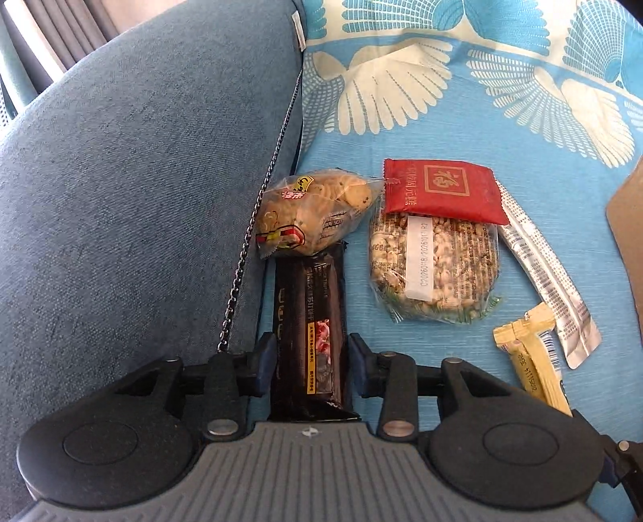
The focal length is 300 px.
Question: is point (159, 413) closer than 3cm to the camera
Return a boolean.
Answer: false

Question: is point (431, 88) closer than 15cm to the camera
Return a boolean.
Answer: false

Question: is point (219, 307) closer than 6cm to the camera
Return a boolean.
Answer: false

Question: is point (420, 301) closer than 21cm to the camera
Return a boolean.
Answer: true

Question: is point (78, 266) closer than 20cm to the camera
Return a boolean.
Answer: true

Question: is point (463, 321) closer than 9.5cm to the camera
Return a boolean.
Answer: false

